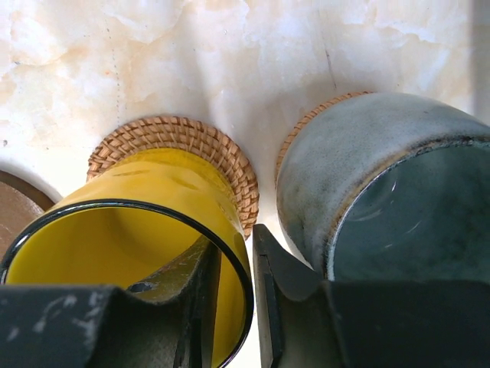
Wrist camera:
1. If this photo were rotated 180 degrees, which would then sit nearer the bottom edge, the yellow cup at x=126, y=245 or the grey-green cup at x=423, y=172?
the grey-green cup
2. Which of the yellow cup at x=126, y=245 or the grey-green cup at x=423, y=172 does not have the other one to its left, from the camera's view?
the yellow cup
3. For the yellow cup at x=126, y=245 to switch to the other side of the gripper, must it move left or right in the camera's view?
right
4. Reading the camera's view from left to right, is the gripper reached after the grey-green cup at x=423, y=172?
no
